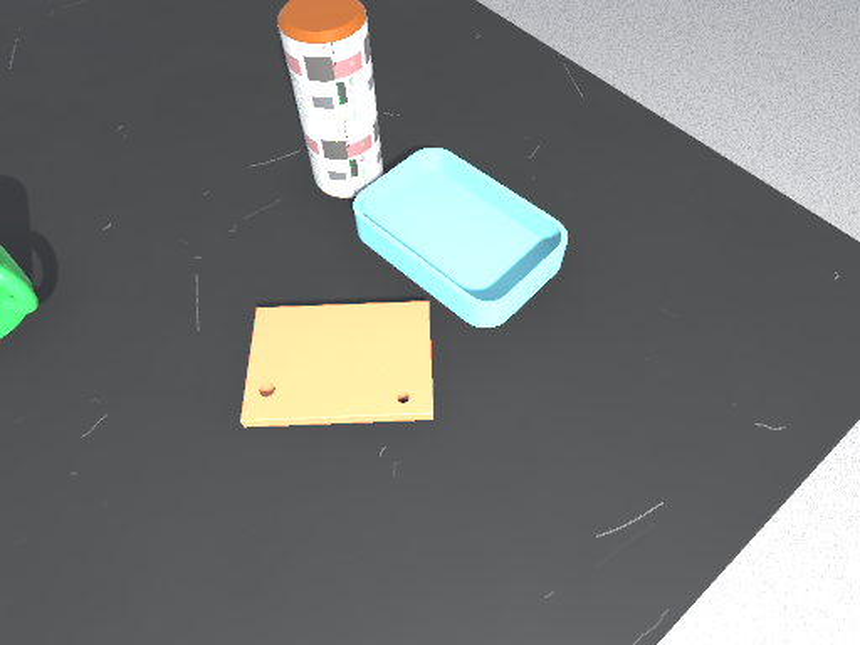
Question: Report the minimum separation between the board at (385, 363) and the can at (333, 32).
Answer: 10.0 cm

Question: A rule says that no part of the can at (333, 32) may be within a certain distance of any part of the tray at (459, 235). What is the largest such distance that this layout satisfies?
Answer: 1.2 cm

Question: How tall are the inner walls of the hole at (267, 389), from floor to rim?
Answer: 0.7 cm

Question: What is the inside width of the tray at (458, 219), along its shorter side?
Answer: 8.3 cm

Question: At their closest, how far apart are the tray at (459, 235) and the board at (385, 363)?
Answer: 0.9 cm

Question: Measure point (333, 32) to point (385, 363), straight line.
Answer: 19.6 cm

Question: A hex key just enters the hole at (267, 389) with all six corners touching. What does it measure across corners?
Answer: 1.0 cm

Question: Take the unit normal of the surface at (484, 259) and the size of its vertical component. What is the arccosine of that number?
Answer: 0°

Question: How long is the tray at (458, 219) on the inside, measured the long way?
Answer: 12.9 cm

